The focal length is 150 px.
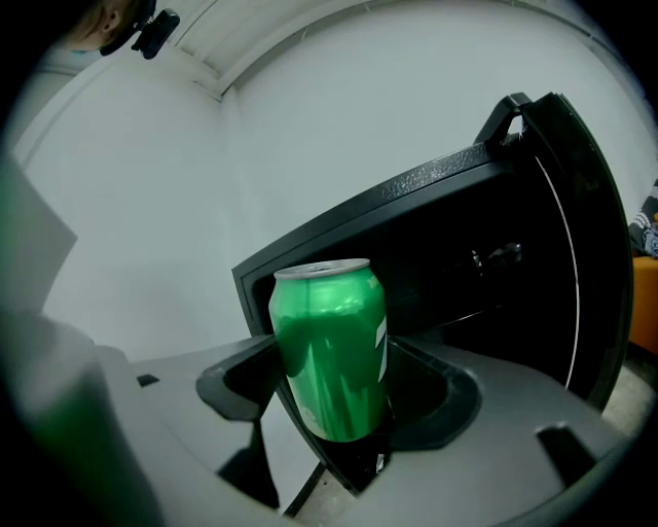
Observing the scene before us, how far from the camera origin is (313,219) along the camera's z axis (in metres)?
0.147

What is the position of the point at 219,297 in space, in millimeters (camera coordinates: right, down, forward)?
(-432, 141, 505)

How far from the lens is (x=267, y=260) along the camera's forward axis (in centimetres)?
17.3

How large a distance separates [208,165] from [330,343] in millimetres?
1006

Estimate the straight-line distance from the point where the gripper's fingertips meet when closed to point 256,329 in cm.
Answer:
13.3

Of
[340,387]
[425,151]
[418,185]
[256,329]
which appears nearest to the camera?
[340,387]

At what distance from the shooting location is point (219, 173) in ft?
2.171

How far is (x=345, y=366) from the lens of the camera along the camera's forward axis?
0.210 ft

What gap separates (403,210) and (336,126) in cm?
63.9

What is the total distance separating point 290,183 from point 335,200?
22.8cm

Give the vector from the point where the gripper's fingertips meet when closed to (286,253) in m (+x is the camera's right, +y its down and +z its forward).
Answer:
(-0.043, -0.061, 0.055)

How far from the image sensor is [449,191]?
0.323 ft

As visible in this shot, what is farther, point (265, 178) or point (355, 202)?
point (265, 178)

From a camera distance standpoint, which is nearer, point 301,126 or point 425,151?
point 425,151

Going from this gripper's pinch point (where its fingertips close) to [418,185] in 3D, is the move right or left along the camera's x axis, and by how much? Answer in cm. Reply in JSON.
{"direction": "right", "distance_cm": 7.5}

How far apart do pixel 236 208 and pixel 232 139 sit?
489mm

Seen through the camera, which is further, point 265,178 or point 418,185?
point 265,178

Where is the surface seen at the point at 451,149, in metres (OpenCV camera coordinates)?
(0.379, -0.357, 0.363)

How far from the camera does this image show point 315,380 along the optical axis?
6.6 centimetres

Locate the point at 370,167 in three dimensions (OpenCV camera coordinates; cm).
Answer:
(12.5, -31.7, 47.4)

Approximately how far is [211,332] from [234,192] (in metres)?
0.655

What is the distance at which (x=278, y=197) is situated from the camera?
623mm

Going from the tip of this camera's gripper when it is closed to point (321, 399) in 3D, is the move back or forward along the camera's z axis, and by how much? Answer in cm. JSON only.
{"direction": "back", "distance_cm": 4.0}

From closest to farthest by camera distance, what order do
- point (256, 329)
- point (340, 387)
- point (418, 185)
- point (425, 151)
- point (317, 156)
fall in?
1. point (340, 387)
2. point (418, 185)
3. point (256, 329)
4. point (425, 151)
5. point (317, 156)

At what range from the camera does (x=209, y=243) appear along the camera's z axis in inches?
21.06

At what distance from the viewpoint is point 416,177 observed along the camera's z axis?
10.8 cm

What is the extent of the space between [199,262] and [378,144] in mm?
776
